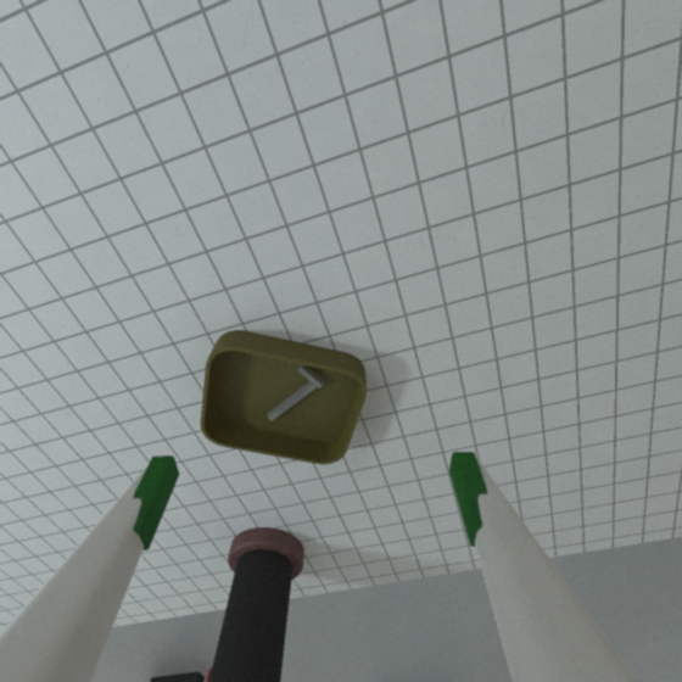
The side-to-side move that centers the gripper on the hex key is 2.9 cm to the left.
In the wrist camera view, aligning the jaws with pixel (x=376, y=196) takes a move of 3.4 cm to the right and 3.1 cm up.
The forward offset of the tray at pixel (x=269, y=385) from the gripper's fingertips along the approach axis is 21.2 cm.
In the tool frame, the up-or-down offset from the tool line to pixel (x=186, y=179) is 4.2 cm up.
